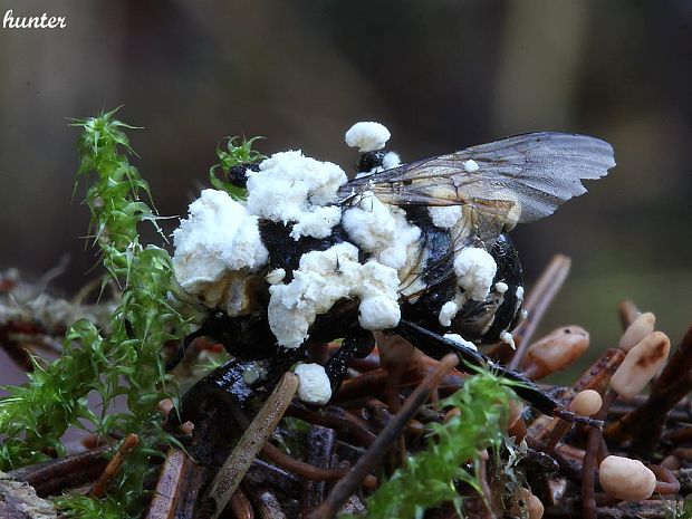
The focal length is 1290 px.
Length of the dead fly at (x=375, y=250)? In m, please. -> 0.016m.
